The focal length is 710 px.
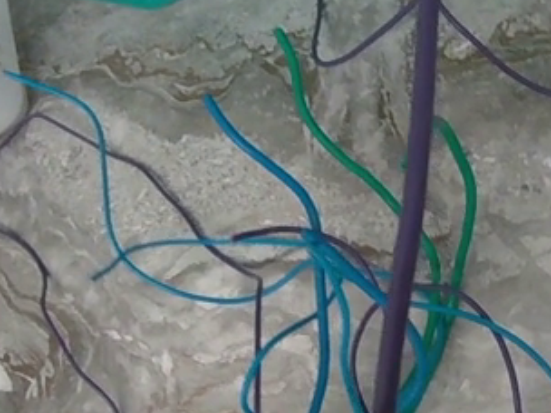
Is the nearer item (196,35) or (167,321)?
(167,321)

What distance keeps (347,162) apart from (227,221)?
5.5cm

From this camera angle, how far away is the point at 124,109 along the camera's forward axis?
32.0 cm

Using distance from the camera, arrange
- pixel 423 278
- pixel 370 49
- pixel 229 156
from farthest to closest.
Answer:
1. pixel 229 156
2. pixel 370 49
3. pixel 423 278

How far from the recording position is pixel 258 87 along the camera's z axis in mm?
277

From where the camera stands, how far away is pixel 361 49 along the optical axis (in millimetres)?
253

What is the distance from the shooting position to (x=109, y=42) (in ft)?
1.10

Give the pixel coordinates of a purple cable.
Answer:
[412, 160]

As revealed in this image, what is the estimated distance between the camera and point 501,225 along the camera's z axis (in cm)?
20.9

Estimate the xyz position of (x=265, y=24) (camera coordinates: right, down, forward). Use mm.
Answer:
(-3, -71, 282)

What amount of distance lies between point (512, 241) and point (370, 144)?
0.203 ft

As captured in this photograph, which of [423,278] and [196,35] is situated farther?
[196,35]

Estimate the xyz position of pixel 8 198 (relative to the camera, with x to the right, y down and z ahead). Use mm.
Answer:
(-126, -4, 356)

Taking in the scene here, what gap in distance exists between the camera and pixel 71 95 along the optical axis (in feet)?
1.13

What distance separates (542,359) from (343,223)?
0.08m

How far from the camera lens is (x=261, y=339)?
252 millimetres

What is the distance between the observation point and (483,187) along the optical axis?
0.21 meters

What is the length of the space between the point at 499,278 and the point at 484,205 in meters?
0.02
